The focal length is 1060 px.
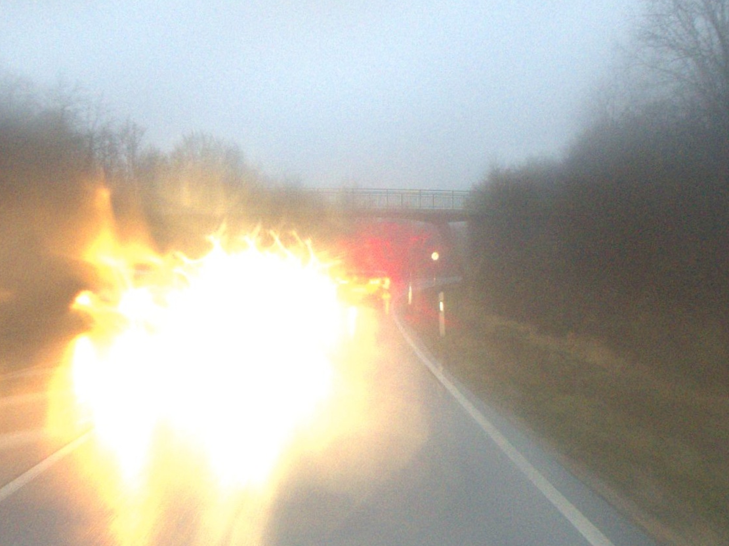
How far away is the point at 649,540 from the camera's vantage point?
21.9 ft

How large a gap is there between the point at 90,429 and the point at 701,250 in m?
19.1

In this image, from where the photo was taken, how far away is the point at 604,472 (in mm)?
8626

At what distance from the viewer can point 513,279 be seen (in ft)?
149

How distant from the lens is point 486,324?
30.0 meters

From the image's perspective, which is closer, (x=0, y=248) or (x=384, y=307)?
(x=384, y=307)

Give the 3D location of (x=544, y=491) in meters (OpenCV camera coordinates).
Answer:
(1.29, 1.49, 7.59)

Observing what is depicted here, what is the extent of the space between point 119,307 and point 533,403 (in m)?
16.3

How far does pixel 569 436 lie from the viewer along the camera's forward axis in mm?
10307

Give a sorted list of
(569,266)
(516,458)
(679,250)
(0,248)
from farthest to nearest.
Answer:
(0,248) → (569,266) → (679,250) → (516,458)

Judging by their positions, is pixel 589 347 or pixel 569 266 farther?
pixel 569 266

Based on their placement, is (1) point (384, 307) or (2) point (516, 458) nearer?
(2) point (516, 458)

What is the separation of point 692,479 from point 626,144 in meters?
33.5

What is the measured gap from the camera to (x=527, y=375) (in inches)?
617

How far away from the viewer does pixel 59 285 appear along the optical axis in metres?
45.3

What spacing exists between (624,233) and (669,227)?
2452 millimetres

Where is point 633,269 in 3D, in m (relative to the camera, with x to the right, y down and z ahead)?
(6.61, -0.09, 26.14)

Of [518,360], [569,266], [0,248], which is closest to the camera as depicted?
[518,360]

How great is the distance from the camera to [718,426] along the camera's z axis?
1148 cm

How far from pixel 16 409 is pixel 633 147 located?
105ft

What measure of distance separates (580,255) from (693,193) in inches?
218

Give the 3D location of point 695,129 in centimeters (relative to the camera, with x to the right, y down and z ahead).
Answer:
(1079, -446, 3467)

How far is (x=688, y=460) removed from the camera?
8.92 meters
